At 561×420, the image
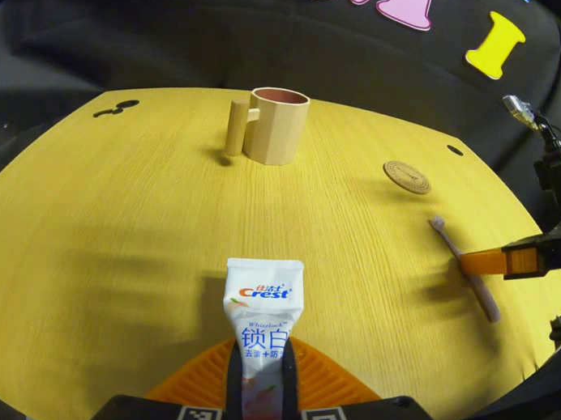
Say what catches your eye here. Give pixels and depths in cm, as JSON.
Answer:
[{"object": "toothpaste", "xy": [262, 337], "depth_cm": 11.7}, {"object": "desktop", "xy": [89, 254], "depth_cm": 19.5}, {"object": "cup", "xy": [274, 125], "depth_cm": 31.1}]

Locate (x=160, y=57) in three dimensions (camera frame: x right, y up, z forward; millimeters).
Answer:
(-273, 417, 464)

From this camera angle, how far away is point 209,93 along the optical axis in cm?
54.3

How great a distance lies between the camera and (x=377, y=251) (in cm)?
26.7

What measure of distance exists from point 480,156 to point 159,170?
1004 millimetres

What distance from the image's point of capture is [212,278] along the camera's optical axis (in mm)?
209

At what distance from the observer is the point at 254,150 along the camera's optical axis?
0.34m

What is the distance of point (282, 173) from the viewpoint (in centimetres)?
34.2

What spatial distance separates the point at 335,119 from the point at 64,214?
53.0 cm

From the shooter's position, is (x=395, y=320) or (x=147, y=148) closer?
(x=395, y=320)

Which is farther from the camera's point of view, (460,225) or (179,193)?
(460,225)

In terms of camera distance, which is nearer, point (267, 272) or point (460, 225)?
point (267, 272)

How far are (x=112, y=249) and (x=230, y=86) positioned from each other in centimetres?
53.3

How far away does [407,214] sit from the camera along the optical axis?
328 mm

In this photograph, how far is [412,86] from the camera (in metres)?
0.54

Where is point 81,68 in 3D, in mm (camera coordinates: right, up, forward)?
(-488, 427, 409)

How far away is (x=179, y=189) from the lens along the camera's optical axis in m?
0.28

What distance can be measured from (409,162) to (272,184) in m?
0.30
